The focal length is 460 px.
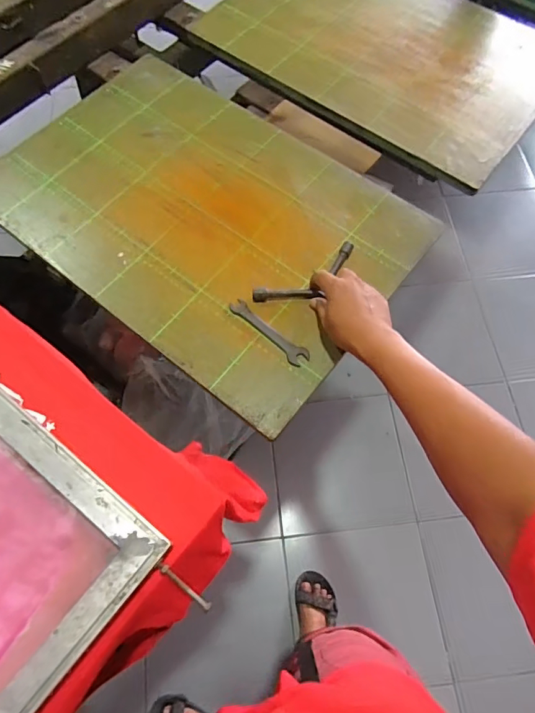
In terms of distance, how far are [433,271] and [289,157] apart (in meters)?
1.051

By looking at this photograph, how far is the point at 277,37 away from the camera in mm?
805

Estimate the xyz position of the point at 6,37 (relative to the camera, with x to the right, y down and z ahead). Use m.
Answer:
(-0.450, -0.551, 0.796)

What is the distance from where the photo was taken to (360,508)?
4.511 ft

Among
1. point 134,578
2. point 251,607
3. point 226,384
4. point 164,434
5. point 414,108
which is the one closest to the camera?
point 134,578

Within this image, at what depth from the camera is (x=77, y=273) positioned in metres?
0.626

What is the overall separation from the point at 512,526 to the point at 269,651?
3.761ft

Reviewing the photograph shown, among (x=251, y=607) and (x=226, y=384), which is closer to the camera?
(x=226, y=384)

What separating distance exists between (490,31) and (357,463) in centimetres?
107.6

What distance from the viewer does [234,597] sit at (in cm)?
130.7

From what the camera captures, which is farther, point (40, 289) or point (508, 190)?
point (508, 190)

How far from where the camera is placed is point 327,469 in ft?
4.671

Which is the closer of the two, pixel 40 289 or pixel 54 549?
pixel 54 549

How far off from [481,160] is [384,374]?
0.458m

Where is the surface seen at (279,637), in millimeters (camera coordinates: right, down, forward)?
(33, 760, 1247)

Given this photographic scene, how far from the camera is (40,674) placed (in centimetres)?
42.1

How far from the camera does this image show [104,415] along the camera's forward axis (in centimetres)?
55.3

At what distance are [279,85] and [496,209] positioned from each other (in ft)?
5.526

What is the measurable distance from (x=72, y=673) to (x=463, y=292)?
142.2 cm

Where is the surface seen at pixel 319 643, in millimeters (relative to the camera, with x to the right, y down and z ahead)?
(76, 418, 670)

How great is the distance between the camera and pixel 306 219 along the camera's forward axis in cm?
65.8

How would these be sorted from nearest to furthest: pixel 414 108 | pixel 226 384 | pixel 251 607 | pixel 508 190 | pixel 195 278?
pixel 226 384 → pixel 195 278 → pixel 414 108 → pixel 251 607 → pixel 508 190

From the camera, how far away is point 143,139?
0.718m
